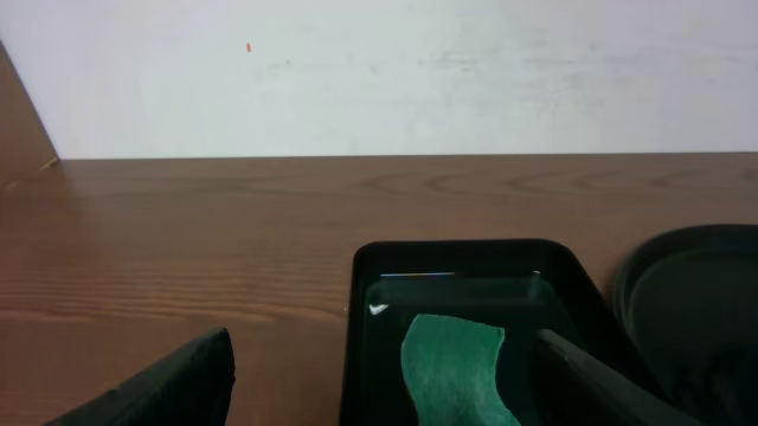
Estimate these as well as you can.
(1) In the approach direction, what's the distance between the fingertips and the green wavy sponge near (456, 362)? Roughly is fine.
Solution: 11 centimetres
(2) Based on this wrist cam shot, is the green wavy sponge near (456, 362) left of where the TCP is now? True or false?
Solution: False
